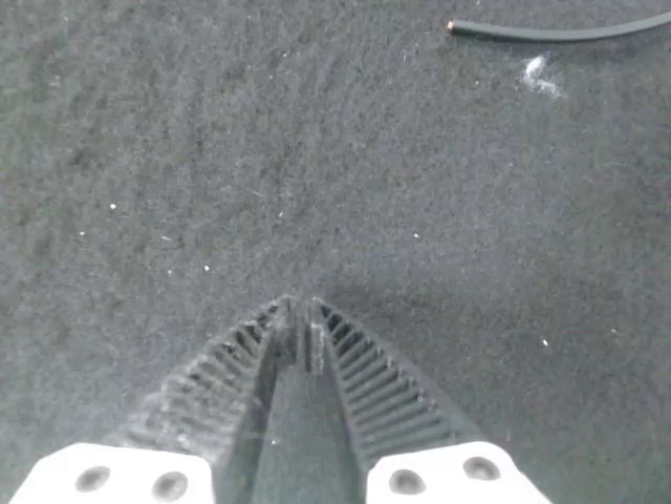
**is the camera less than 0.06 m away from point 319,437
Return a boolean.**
False

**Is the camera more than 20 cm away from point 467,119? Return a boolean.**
False

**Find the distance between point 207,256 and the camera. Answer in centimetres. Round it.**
About 14 cm

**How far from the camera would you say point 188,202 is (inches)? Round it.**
About 6 in

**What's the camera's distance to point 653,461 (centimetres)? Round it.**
About 13 cm

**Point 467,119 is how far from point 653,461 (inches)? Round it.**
About 4 in

